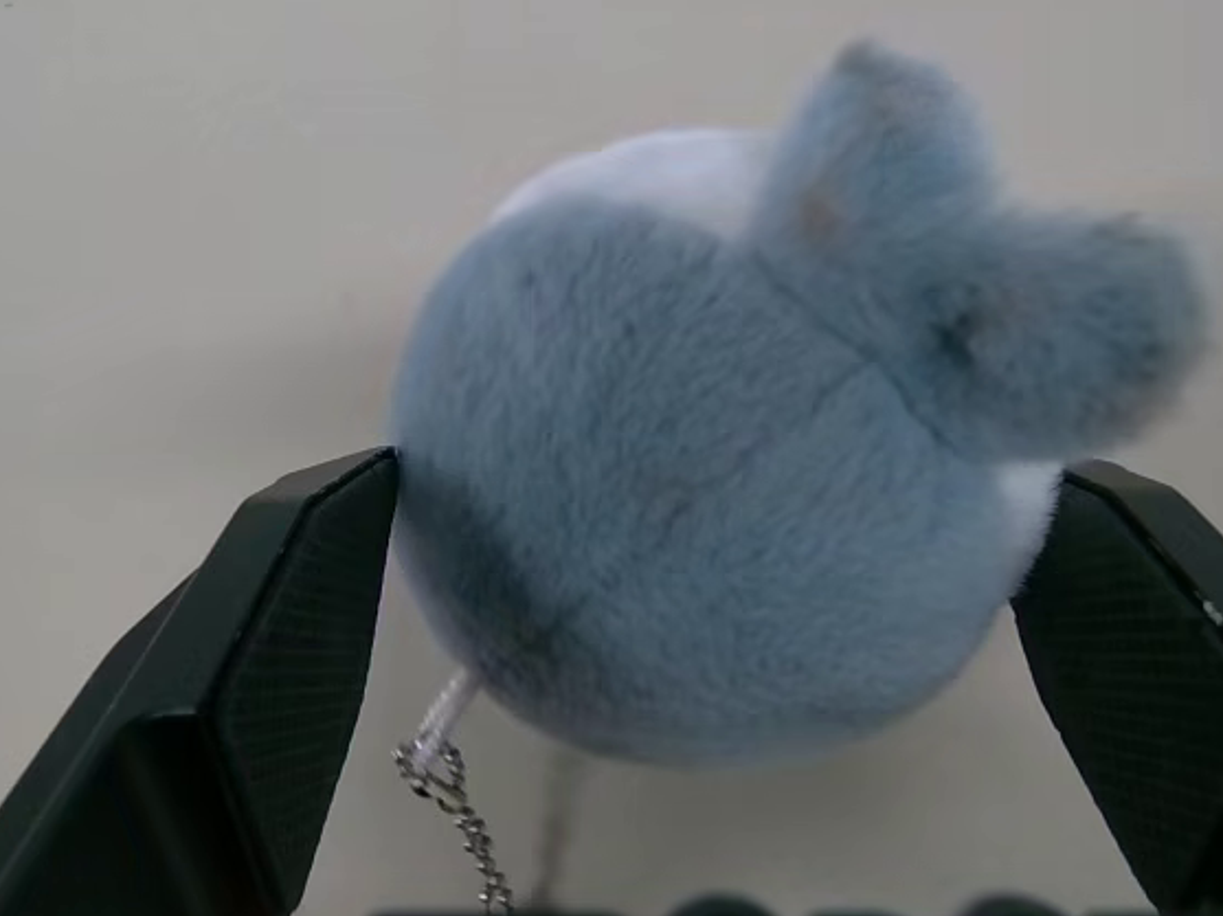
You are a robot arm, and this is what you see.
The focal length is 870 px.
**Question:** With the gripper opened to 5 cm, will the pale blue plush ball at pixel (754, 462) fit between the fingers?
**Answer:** No

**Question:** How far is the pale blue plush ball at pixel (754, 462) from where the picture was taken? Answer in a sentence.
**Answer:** From where the picture was taken, the pale blue plush ball at pixel (754, 462) is about 3.0 in away.

